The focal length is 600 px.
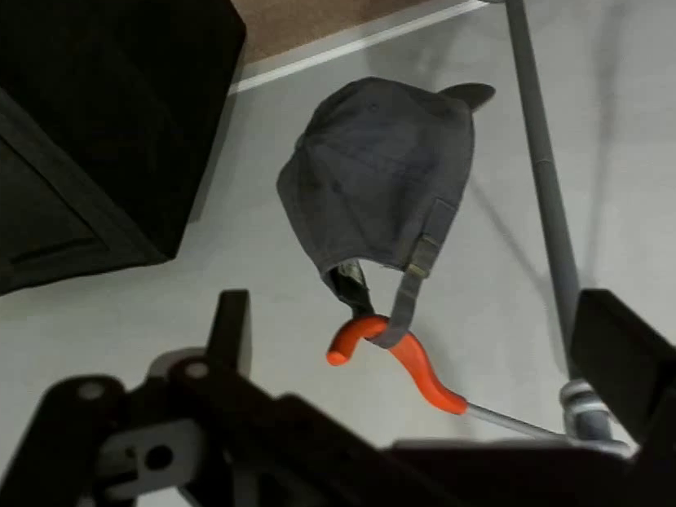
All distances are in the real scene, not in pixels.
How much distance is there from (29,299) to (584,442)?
48.57 inches

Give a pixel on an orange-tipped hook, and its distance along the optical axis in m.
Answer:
[418,368], 0.422 m

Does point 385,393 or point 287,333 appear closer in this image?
point 385,393

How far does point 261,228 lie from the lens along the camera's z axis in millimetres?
1182

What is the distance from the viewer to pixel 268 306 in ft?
3.431

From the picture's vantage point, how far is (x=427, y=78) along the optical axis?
49.13 inches

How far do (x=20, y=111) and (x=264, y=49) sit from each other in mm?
821

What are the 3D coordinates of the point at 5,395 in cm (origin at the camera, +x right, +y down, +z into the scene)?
(-68.3, 29.2, 118.9)

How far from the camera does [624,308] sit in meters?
0.150

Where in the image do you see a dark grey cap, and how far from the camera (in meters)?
[387,168], 0.428 meters

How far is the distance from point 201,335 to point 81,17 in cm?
56.6

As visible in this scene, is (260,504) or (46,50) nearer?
(260,504)

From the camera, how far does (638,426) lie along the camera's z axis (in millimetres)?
135

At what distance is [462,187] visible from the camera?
17.58 inches

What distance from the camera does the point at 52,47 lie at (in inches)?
34.39

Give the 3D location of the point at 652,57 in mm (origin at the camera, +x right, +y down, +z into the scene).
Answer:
(515, -323, 1019)

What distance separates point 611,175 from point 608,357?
2.783ft

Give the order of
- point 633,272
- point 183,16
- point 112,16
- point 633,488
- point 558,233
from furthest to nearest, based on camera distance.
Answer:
1. point 183,16
2. point 112,16
3. point 633,272
4. point 558,233
5. point 633,488

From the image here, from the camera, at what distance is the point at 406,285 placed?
1.369 feet
